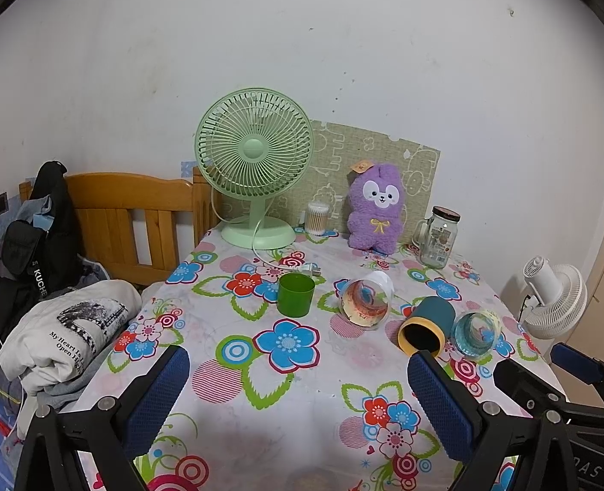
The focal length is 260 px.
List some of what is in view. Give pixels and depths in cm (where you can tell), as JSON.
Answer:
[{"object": "glass jar", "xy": [438, 237]}, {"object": "white cup", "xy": [366, 301], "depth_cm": 42.6}, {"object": "purple plush toy", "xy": [377, 207], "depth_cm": 59.6}, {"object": "table", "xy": [294, 423], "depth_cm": 21.5}, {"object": "green fan", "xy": [254, 166], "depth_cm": 45.1}, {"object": "teal cup", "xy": [426, 326]}]

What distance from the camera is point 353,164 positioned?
0.652 m

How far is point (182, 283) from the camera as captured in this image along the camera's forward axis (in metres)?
0.408

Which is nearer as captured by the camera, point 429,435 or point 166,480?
point 166,480

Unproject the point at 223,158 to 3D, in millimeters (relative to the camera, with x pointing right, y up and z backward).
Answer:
(-140, 159, -444)

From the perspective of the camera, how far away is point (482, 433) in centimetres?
5.0

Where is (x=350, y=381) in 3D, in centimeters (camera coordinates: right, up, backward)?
(5.7, -15.7, -27.4)

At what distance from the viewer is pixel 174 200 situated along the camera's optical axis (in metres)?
0.655

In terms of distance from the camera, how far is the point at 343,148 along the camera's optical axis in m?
0.639

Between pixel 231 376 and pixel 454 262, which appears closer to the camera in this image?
pixel 231 376

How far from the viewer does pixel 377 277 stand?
37.7 centimetres

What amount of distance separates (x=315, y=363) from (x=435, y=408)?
0.773 ft

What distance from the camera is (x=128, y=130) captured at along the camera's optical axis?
1.966 feet

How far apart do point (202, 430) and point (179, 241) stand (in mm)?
641

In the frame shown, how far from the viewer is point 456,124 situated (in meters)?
0.585

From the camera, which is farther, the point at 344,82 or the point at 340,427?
the point at 344,82

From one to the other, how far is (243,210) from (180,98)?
371 mm

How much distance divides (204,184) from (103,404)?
0.638 metres
